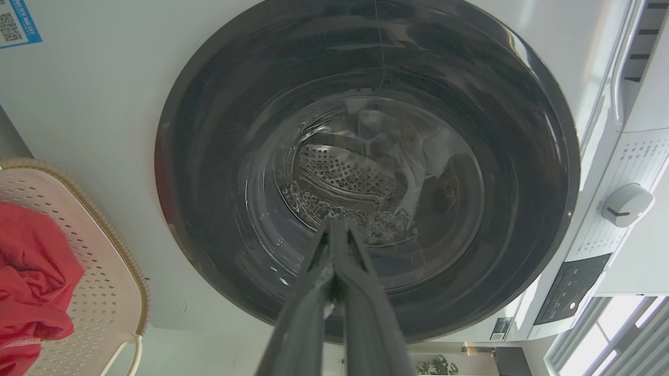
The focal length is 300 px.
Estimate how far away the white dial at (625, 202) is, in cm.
35.0
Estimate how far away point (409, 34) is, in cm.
23.7
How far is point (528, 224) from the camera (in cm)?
32.0
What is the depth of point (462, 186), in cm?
34.1
